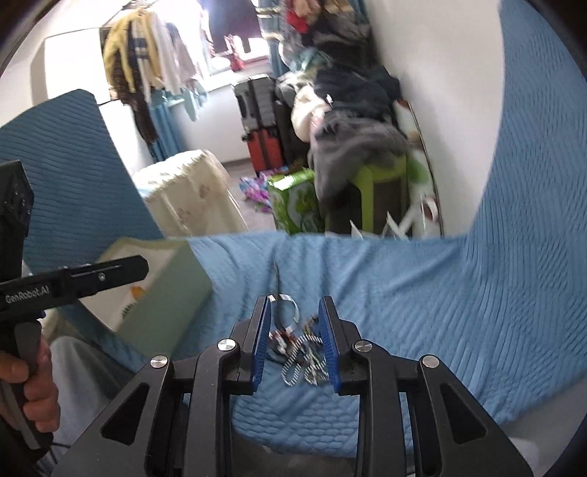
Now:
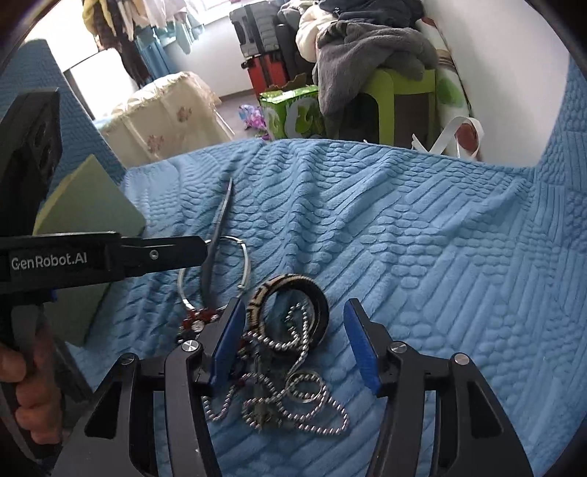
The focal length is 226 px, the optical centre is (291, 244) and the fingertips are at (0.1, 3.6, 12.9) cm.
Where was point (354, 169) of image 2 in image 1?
[347, 258]
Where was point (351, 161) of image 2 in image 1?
[345, 252]
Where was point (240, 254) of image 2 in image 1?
[293, 306]
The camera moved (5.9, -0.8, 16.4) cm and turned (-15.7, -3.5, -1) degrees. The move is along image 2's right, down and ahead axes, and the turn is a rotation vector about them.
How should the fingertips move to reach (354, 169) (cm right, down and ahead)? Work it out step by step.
In image 1: (347, 258)
Lens distortion: too large to triangulate
Depth by eye ~ 20.2 cm
Right of the camera ~ 6.0 cm
Down from the camera ~ -7.2 cm
Offset = (right, down, depth) - fingertips = (6.0, -7.2, 20.2) - (0.1, 3.6, 12.9) = (5.9, -10.8, 7.3) cm
If I closed now, would that point be between the fingertips? no
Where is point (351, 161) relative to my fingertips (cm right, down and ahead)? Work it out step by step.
In image 1: (345, 252)
Lens distortion: too large to triangulate
Depth by eye ~ 21.2 cm
Right of the camera ~ 6.1 cm
Down from the camera ~ -8.4 cm
Offset = (right, down, depth) - fingertips = (6.1, -8.4, 21.2) - (0.1, 3.6, 12.9) = (6.0, -12.0, 8.3) cm
If I closed now, would that point be between the fingertips? no
